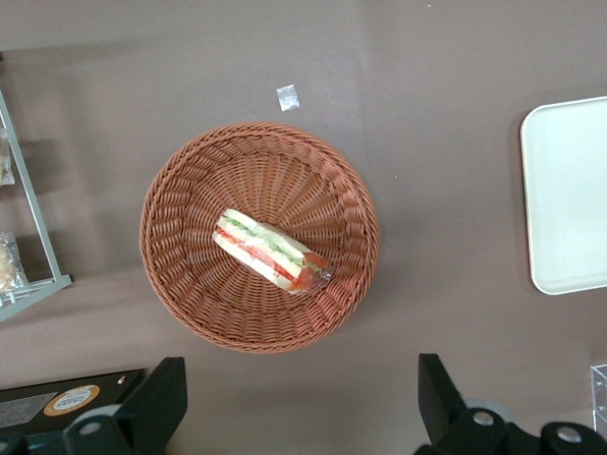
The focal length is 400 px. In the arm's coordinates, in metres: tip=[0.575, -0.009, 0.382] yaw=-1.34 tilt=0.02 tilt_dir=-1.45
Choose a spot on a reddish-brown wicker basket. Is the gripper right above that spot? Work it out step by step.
Reddish-brown wicker basket: pixel (270, 170)
Going straight down, the gripper lands at: (311, 209)
Offset right in the picture ≈ -0.053 m
Offset up in the picture ≈ 0.053 m
Picture right, in the arm's axes = (cos(yaw), sin(yaw)) = (cos(-1.34), sin(-1.34)) = (0.229, -0.973)
Picture up, in the arm's axes = (-sin(yaw), cos(yaw)) = (0.973, 0.229)
Move = offset right × picture right + offset up × picture up = -0.053 × (0.229, -0.973) + 0.053 × (0.973, 0.229) = (0.039, 0.064) m
Goal = tip + move = (0.575, -0.009) + (0.039, 0.064) = (0.614, 0.055) m
Distance to move = √(0.039² + 0.064²) = 0.075 m
Lined up (within 0.02 m)? 0.075 ≥ 0.02, so no
